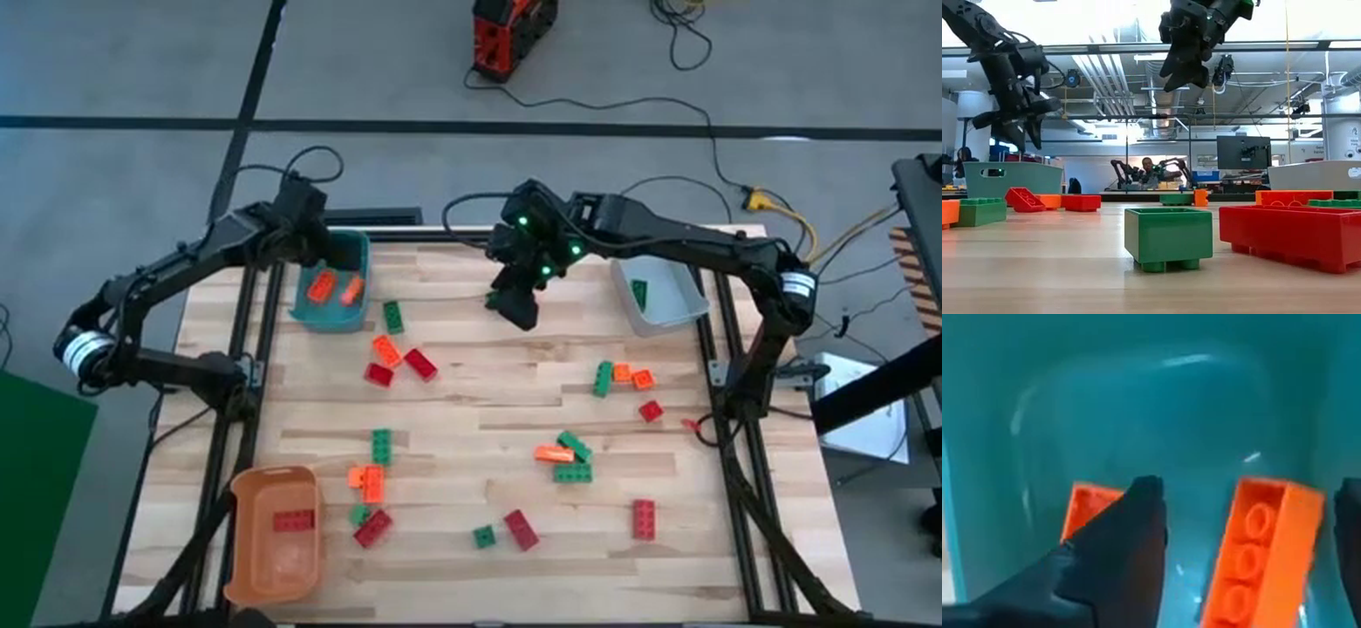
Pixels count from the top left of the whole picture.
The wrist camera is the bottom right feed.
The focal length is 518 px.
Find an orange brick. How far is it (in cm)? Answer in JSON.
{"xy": [1258, 569], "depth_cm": 18.7}
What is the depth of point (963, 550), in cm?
16.3
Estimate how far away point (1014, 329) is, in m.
0.17
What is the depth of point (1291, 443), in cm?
22.2
